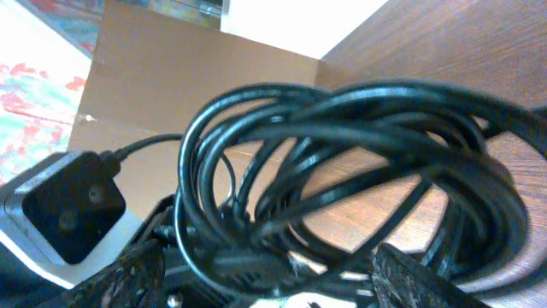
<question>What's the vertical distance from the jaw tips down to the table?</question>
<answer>The tips are 29.3 cm up.</answer>
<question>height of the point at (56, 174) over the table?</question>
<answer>It's 38.5 cm up.</answer>
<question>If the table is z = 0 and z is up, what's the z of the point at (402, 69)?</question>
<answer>It's 0.0 cm up.</answer>
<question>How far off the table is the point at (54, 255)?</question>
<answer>Its height is 37.8 cm.</answer>
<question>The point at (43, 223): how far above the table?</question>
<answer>Its height is 38.2 cm.</answer>
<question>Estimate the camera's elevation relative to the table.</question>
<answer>It's 32.1 cm up.</answer>
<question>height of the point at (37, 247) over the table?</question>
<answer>It's 38.5 cm up.</answer>
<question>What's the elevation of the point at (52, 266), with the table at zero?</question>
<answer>Its height is 37.9 cm.</answer>
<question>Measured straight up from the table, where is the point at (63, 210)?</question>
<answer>It's 37.9 cm up.</answer>
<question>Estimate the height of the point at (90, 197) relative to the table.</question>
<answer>It's 37.3 cm up.</answer>
